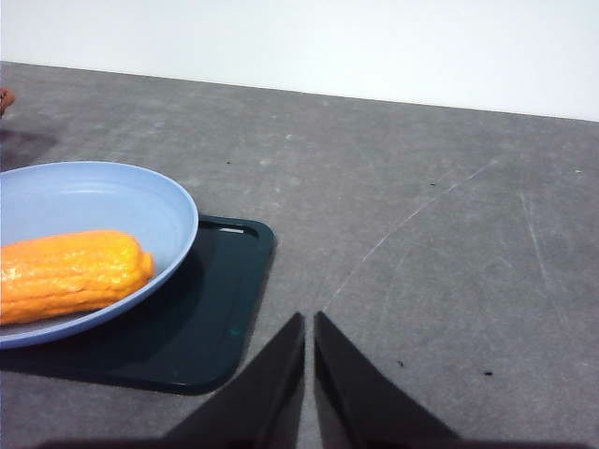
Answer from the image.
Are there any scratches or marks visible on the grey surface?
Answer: Yes, the grey surface has pale scratches and small dark marks.
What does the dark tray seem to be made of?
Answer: It seems to be made of plastic.
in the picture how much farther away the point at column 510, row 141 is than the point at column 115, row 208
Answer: 21.8 centimeters
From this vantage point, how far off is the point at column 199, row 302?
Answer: 28.0 centimeters
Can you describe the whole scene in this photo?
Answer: A dark, scuffed grey surface stretches toward a plain white background. On the left, a light blue dish holding a bumpy yellow-orange object sits on a dark tray, and part of a brownish object shows at the far left edge. The blurry dark tips of a gripper poke in at the bottom.
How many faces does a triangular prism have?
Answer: A triangular prism has five faces.
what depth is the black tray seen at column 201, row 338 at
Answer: 25.5 centimeters
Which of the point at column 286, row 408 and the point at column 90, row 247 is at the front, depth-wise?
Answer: the point at column 286, row 408
